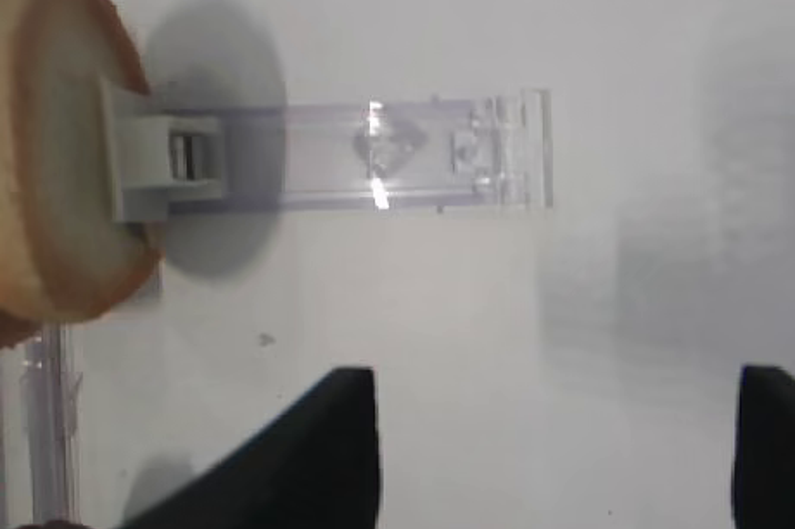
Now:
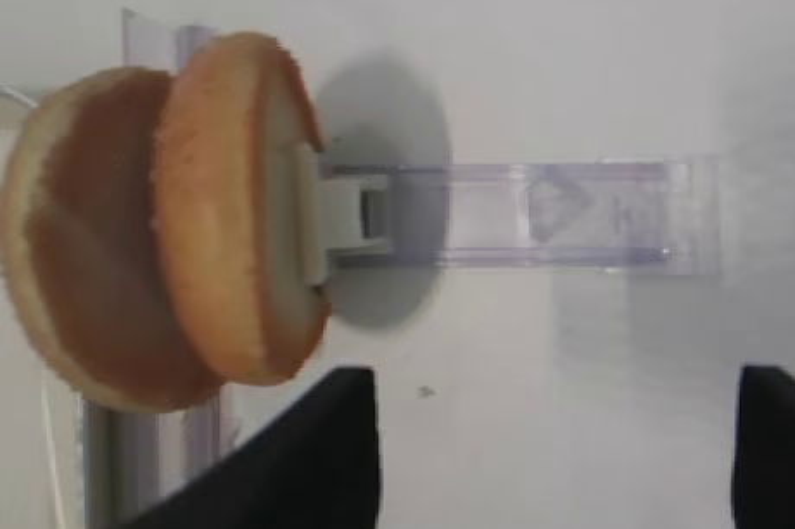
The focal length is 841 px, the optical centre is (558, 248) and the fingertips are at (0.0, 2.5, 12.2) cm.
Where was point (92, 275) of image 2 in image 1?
out of view
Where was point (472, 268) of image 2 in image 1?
[311, 212]
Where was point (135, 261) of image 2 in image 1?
out of view
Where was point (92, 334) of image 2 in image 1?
out of view
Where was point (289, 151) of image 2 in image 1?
[91, 85]
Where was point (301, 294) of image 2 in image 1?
[112, 235]
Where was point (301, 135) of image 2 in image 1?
[112, 73]
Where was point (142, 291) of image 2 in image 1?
out of view
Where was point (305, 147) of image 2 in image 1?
[102, 80]
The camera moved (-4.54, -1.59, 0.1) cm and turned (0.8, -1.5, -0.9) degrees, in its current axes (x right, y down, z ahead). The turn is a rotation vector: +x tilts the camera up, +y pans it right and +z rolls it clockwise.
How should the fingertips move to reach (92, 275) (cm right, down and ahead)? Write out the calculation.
Same point in image 1: out of view, so can't triangulate
Estimated depth ≈ 19.9 cm
Right of the camera = (x - centre x) · depth / focal length = (92 - 558) · 19.9 / 841 = -11.0 cm
Down from the camera = (y - centre y) · depth / focal length = (275 - 248) · 19.9 / 841 = 0.6 cm
From the fingertips = (right, down, depth) - fingertips = (-11.0, 0.6, 19.9) - (0.0, 2.5, 12.2) = (-11.0, -1.9, 7.7) cm
Would the fingertips close on that exact spot? no
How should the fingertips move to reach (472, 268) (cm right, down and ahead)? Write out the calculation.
Same point in image 1: (311, 212)
Lens distortion: small
With the camera's turn undone = (311, 212) rotated by (-0.8, 1.5, 0.9) degrees = (335, 220)
Shift in x = 335 - 472 = -137 px
Pixels from centre = 335 - 558 = -223 px
Depth = (focal length · move right - pixels from centre · move ahead) / shift = (841 · (-4.54) - (-223) · 0.1) / (-137) = (-3818.14 - (-22.3)) / (-137) = -3795.84 / (-137) = 27.7 cm
Right of the camera = (x - centre x) · depth / focal length = (472 - 558) · 27.7 / 841 = -2.8 cm
Down from the camera = (y - centre y) · depth / focal length = (268 - 248) · 27.7 / 841 = 0.7 cm
From the fingertips = (right, down, depth) - fingertips = (-2.8, 0.7, 27.7) - (0.0, 2.5, 12.2) = (-2.8, -1.8, 15.5) cm
Would the fingertips close on that exact spot? no
